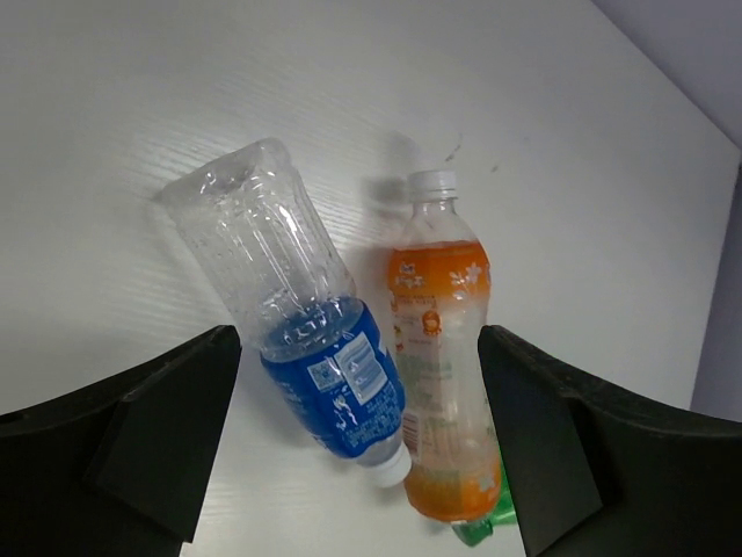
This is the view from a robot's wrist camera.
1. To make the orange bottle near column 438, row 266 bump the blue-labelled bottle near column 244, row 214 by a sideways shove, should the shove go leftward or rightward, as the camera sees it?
Leftward
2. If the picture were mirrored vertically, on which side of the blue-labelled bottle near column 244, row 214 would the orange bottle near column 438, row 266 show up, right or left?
Right
